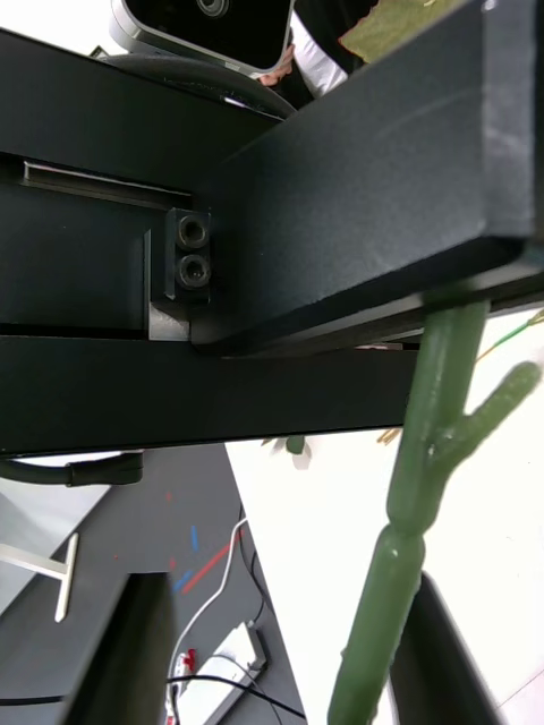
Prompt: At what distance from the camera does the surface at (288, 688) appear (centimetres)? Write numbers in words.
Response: one hundred twenty-three centimetres

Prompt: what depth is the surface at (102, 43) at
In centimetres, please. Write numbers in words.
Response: one hundred ninety-three centimetres

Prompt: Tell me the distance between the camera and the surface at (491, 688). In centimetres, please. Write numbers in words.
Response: twenty-seven centimetres

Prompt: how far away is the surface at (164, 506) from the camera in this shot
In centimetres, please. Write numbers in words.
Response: two hundred thirty-four centimetres

